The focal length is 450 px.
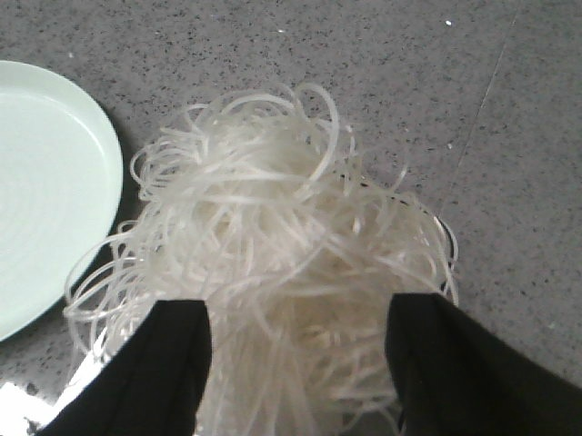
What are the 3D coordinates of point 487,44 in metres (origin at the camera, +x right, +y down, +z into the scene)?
(0.154, -0.125, 0.348)

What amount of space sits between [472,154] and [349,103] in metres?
0.090

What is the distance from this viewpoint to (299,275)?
0.505 ft

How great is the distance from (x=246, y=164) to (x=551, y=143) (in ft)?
0.801

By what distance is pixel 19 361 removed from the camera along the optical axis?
22.8 cm

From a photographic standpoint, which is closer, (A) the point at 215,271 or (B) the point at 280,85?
(A) the point at 215,271

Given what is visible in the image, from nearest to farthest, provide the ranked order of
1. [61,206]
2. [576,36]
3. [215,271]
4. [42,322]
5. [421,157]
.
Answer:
[215,271] < [42,322] < [61,206] < [421,157] < [576,36]

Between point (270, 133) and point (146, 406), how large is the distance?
0.421 ft

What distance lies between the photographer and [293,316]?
0.155 meters

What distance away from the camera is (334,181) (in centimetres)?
19.7

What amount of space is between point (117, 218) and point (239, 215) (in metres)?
0.130

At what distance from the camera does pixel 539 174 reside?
30.1cm

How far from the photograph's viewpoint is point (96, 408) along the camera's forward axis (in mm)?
72

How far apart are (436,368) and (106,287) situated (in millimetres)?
204

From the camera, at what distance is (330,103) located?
12.20 inches

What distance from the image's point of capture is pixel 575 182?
0.300 meters

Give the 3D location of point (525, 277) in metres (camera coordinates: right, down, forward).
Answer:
(0.141, 0.042, 0.269)

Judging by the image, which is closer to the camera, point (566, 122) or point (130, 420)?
point (130, 420)

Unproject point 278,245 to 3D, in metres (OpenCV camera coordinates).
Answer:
(-0.003, 0.013, 0.156)

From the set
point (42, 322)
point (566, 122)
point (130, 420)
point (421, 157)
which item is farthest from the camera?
point (566, 122)

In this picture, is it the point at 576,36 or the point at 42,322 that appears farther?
the point at 576,36

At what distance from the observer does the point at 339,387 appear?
0.518ft

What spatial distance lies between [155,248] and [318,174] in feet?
0.243
